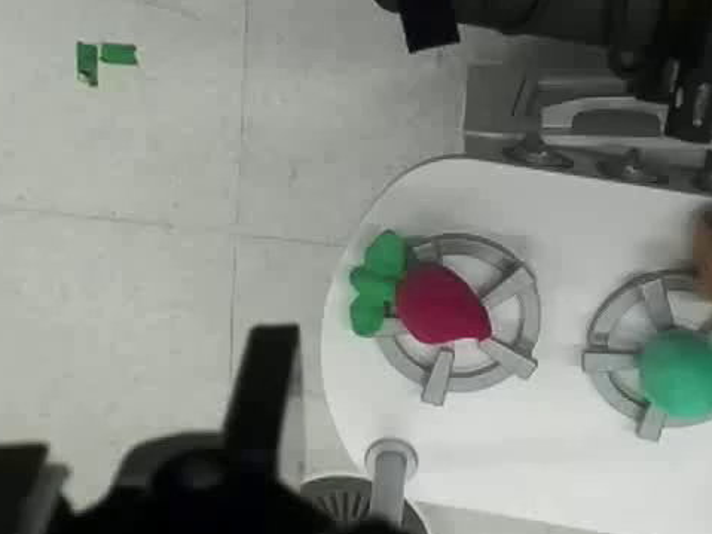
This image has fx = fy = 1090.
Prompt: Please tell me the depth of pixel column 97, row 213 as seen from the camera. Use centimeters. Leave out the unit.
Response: 140.1

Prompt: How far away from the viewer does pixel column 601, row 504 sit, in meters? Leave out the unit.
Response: 0.945

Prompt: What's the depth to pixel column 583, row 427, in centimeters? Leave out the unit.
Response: 92.2

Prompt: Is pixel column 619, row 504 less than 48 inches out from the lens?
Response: Yep.

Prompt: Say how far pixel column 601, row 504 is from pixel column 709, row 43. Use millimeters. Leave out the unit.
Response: 537

